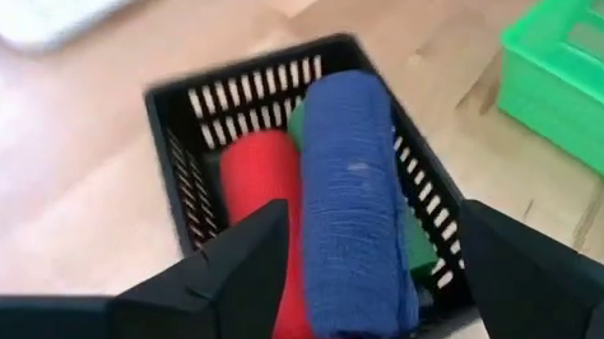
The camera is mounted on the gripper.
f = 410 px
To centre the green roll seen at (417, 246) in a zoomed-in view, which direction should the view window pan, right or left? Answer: right
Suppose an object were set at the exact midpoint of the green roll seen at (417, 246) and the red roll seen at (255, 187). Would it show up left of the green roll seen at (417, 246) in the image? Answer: yes
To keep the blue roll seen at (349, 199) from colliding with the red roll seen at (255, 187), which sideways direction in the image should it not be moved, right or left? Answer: left
